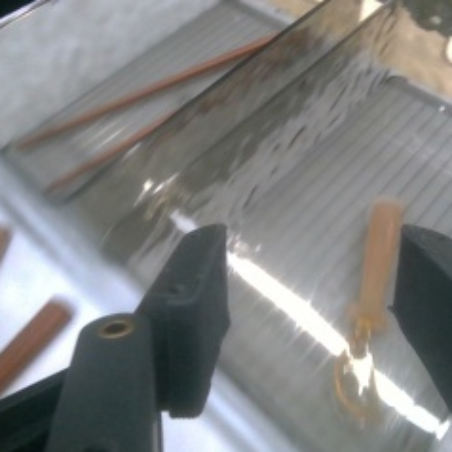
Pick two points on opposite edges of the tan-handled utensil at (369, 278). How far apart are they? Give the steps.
True size ≈ 12.5 cm
Opposite edges: (353, 417), (379, 200)
Size in pixels = √((379 - 353)² + (417 - 200)²) = 219 px
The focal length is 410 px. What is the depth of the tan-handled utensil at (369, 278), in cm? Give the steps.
Distance = focal length · true size / size in pixels = 410 · 12.5 / 219 = 23.4 cm
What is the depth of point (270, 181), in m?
0.278
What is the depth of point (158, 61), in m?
0.354
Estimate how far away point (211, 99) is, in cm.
22.8
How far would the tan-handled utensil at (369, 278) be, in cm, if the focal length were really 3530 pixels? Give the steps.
Distance = focal length · true size / size in pixels = 3530 · 12.5 / 219 = 201.5 cm
